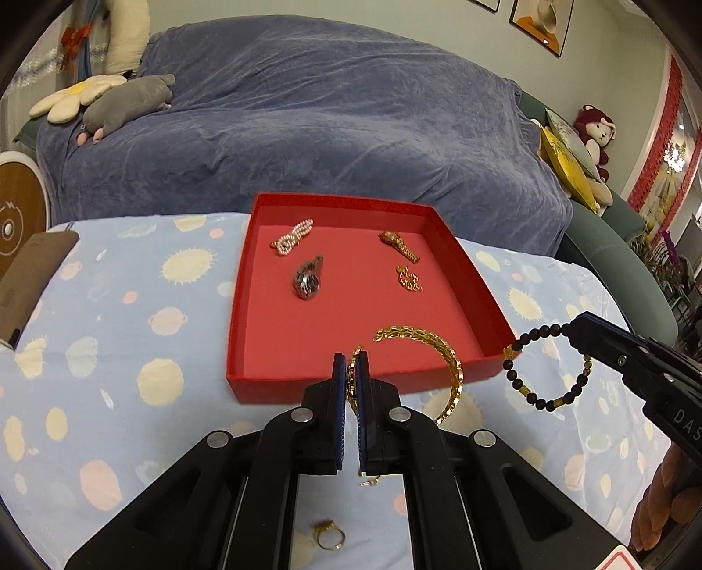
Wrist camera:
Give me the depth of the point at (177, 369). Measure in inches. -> 7.4 inches
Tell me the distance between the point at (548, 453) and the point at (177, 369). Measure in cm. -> 36.3 centimeters
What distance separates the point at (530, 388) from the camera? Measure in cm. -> 24.4 centimeters
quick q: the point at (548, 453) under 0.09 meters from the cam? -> no
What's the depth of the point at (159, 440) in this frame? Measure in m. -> 0.144 meters
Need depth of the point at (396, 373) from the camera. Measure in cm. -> 17.8 centimeters
